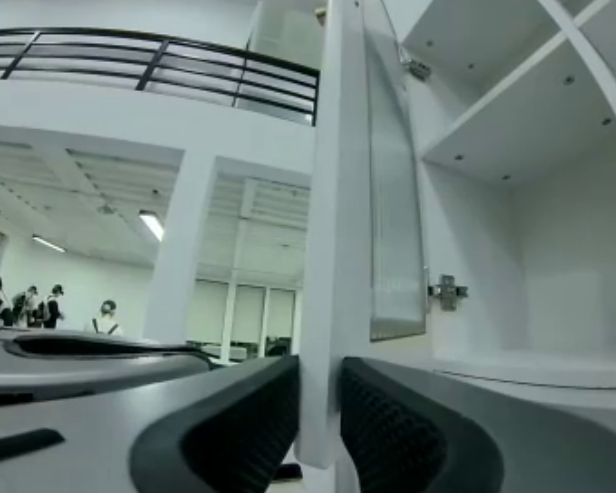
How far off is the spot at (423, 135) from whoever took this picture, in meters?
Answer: 0.428 meters
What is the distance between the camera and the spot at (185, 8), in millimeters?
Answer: 2483 millimeters
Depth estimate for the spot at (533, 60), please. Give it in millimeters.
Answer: 206 millimeters
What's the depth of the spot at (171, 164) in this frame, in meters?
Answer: 1.923 meters
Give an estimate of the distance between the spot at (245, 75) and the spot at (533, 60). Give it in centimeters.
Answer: 266.0 centimeters
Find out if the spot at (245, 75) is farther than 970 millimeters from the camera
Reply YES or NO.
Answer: YES
